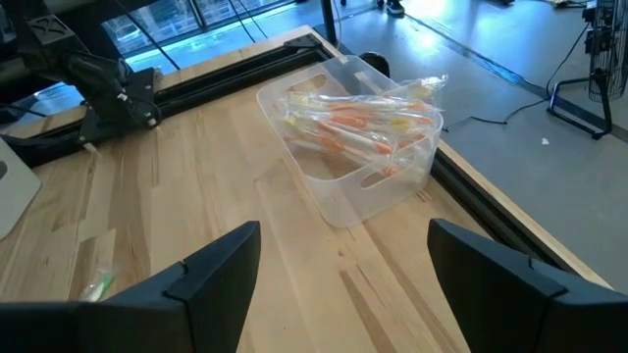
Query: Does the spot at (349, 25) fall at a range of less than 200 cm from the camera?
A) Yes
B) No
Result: B
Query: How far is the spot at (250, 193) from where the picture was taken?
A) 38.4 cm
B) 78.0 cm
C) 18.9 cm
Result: A
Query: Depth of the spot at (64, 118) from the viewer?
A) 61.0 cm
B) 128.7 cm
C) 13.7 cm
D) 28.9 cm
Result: A
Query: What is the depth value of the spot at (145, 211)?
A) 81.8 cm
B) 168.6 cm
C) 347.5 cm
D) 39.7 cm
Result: D
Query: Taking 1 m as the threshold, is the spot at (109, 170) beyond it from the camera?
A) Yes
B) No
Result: B
